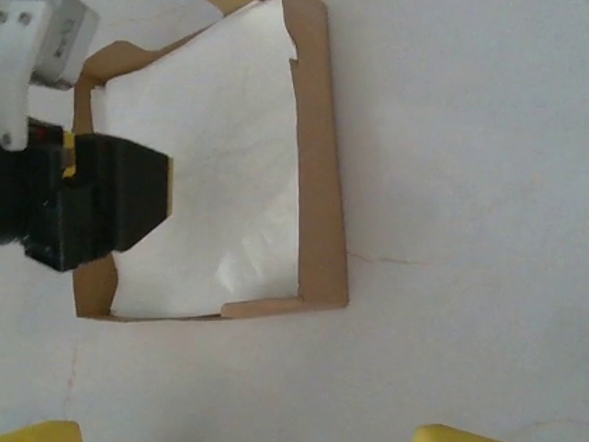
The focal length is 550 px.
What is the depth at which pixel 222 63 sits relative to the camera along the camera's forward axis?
38.9 centimetres

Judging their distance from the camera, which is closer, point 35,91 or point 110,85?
point 110,85

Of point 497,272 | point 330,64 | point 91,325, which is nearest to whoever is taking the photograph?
point 497,272

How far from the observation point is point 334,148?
35.2cm

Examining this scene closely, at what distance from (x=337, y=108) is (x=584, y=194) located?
0.154 meters

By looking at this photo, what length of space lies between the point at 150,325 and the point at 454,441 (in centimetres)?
39.2

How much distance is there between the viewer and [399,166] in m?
0.343

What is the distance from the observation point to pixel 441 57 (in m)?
0.336

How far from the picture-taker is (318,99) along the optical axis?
343 millimetres

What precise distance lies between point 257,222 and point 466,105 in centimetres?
14.6

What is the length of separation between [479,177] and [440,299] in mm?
71

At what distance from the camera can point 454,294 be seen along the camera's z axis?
12.51 inches

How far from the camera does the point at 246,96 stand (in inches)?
14.91

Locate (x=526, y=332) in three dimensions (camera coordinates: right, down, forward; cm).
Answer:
(12.1, 5.9, 29.6)

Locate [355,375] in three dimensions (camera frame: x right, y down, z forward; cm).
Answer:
(3.8, 9.7, 34.4)

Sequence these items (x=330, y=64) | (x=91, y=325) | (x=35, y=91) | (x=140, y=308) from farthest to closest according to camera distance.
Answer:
(x=35, y=91), (x=91, y=325), (x=140, y=308), (x=330, y=64)

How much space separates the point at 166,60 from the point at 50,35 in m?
0.177

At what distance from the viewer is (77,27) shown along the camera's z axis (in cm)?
26.1

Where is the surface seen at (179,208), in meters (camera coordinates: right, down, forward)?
(-0.087, -0.009, 0.407)

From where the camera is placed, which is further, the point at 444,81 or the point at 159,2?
the point at 159,2

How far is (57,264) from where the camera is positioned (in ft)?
0.829

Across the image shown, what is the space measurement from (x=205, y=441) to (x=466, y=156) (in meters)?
0.272
